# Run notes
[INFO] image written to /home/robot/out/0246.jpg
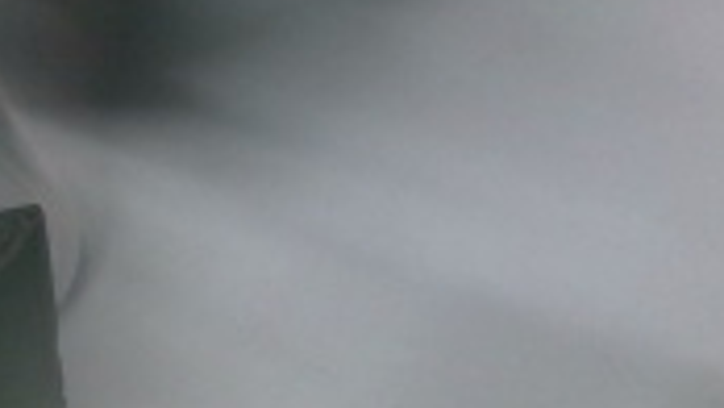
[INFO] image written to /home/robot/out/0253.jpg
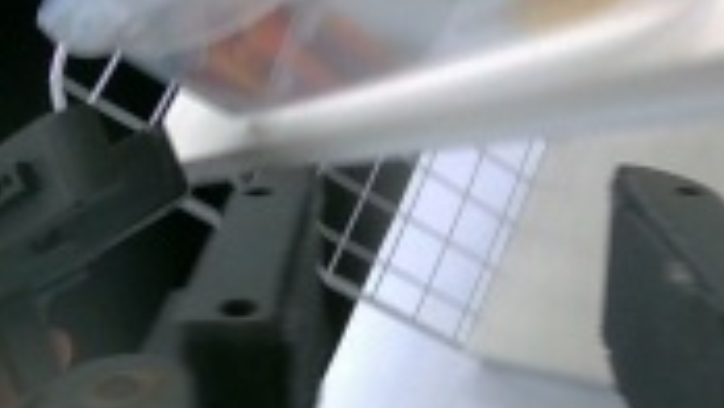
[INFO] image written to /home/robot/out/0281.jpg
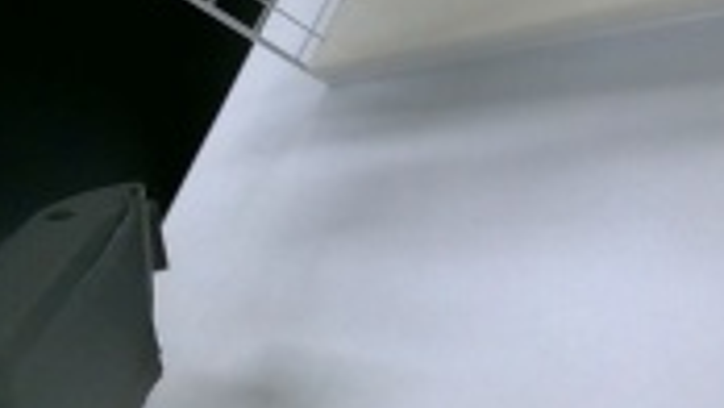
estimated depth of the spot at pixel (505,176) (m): 0.297
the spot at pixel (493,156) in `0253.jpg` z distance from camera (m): 0.513
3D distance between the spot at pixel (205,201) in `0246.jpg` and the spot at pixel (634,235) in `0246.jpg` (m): 0.069
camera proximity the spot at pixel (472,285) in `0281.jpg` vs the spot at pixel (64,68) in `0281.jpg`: spot at pixel (472,285) in `0281.jpg`
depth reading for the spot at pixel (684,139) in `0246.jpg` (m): 0.141
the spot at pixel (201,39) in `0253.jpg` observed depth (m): 0.202
